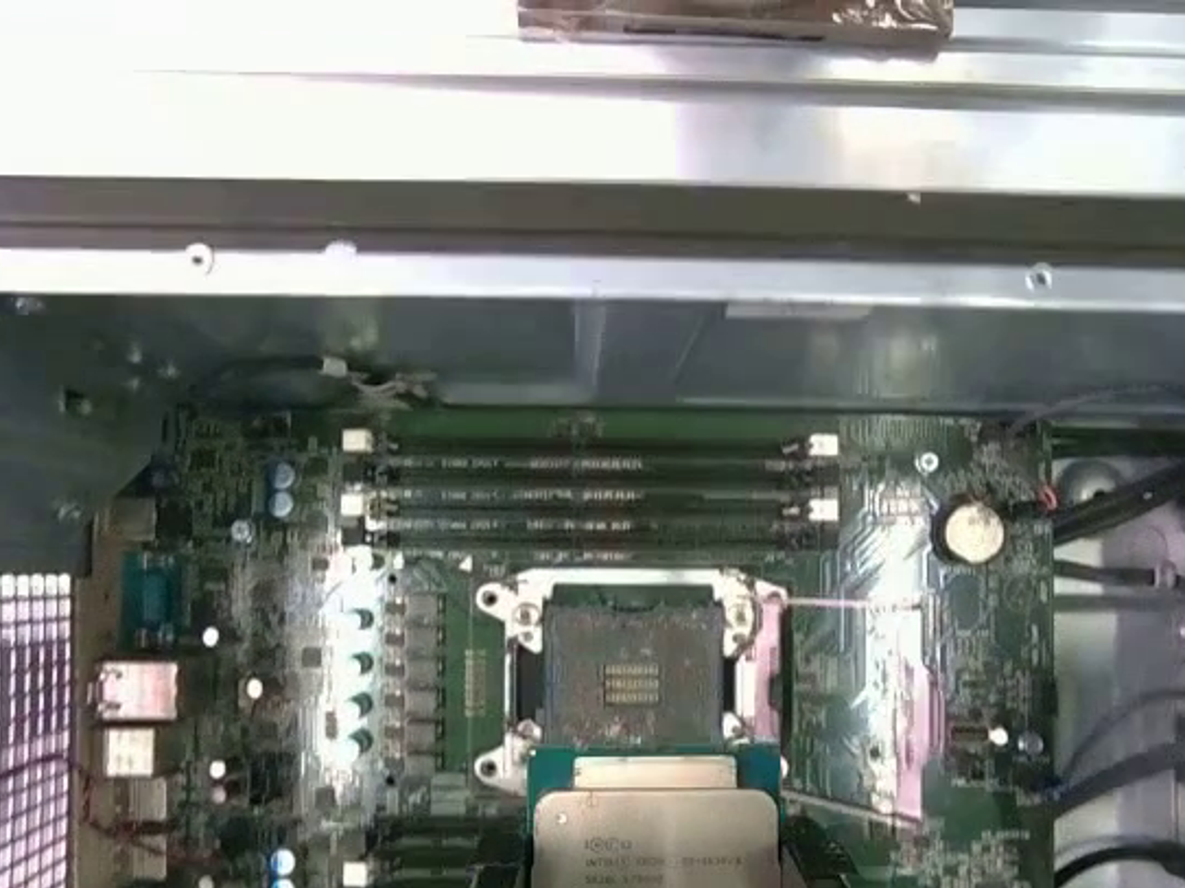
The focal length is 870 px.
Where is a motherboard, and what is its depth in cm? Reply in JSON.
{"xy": [379, 602], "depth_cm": 28.7}
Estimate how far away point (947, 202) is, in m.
0.143
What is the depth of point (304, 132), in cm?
31.0
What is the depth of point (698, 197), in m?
0.142
